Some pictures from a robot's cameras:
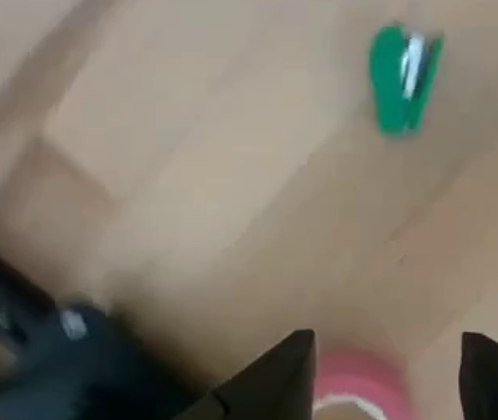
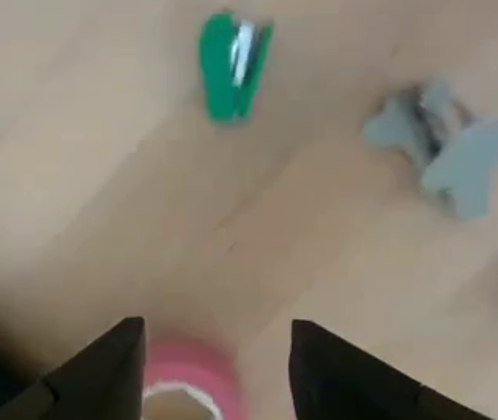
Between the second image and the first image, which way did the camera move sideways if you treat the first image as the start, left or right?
right
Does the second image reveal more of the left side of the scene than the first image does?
no
